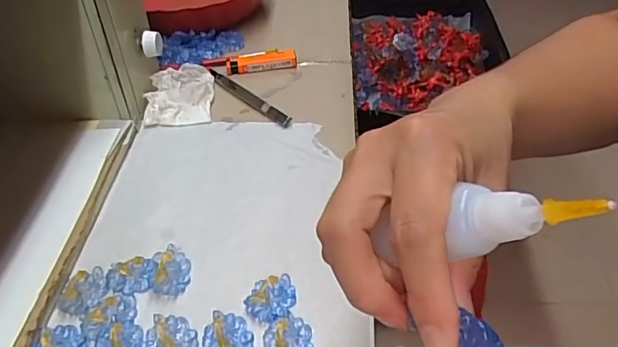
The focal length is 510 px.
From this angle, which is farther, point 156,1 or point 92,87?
point 156,1

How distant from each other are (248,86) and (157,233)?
21.4 centimetres

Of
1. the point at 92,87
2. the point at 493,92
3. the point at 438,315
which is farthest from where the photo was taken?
the point at 92,87

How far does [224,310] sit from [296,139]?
0.191 meters

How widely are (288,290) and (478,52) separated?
0.730 meters

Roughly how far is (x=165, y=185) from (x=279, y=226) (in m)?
0.112

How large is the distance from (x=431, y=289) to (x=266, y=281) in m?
0.201

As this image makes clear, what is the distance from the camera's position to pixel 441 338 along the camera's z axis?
170mm

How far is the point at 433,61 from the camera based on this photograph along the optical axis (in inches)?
34.33

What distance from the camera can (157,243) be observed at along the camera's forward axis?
0.393 metres

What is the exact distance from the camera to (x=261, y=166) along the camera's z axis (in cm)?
45.6

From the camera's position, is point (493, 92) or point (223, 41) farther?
point (223, 41)

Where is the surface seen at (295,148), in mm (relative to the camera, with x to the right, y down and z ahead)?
(-13, -23, 471)

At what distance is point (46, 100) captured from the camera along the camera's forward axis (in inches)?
18.46

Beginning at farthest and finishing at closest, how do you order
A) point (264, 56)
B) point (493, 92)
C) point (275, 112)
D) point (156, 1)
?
point (156, 1) → point (264, 56) → point (275, 112) → point (493, 92)

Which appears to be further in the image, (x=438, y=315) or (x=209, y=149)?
(x=209, y=149)

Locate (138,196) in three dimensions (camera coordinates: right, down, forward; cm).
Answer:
(-14.8, 2.0, 43.1)

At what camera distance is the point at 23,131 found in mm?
481

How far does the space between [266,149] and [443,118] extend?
0.960 feet

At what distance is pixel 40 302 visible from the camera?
0.334 metres

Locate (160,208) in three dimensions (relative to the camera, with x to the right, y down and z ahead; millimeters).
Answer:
(-125, 30, 421)

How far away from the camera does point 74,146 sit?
1.528 ft

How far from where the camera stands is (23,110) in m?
0.473
